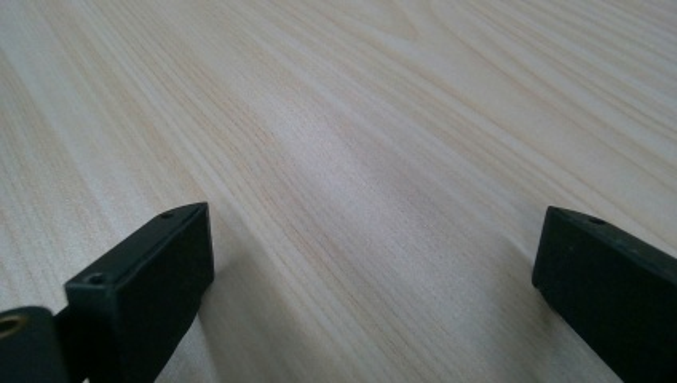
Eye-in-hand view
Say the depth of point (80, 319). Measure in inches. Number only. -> 2.1
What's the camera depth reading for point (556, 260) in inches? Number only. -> 3.0
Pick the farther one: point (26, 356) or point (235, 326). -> point (235, 326)
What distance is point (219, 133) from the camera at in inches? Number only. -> 4.8
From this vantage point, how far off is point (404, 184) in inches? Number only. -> 4.4
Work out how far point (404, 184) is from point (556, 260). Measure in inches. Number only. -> 1.9
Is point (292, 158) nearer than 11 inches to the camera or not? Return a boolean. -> true
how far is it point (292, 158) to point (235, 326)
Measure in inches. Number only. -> 2.1
